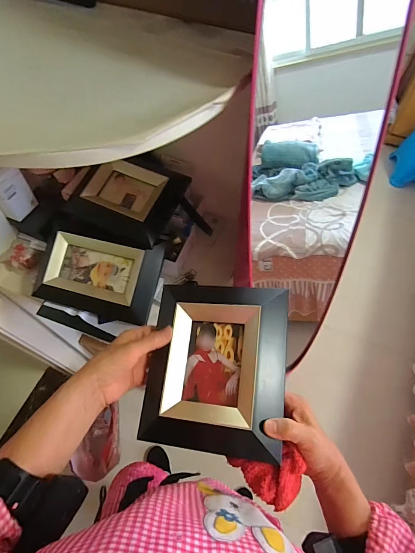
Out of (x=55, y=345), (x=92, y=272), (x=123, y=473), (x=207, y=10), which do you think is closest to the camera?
(x=207, y=10)

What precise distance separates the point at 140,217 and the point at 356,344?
1.633 meters

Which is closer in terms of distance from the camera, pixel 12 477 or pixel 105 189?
pixel 12 477

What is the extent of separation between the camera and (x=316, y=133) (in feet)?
7.353

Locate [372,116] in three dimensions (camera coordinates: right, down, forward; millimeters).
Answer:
(1044, -1009, 2072)

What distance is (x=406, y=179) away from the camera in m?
1.857

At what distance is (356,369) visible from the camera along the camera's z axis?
1.812 metres

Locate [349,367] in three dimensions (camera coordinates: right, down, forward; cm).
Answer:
(81.4, 52.1, 185.4)

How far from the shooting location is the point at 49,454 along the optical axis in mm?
325

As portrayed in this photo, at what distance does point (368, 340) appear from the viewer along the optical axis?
1783 mm

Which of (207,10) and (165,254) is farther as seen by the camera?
(165,254)

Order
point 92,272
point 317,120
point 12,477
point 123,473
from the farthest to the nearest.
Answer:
point 317,120 → point 123,473 → point 92,272 → point 12,477

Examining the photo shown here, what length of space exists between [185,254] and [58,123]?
41.4 centimetres

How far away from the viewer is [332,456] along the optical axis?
365 mm

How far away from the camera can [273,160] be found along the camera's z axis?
193.7cm

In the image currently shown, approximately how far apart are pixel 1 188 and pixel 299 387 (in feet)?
6.312

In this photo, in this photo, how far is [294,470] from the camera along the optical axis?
35.8 cm

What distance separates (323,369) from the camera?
198.7cm

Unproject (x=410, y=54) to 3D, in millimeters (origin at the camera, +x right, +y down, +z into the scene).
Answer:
(1190, -1300, 1926)

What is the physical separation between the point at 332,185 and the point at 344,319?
789mm

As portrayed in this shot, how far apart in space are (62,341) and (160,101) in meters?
0.878

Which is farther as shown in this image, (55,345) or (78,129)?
(55,345)

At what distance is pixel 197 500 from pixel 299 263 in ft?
3.871
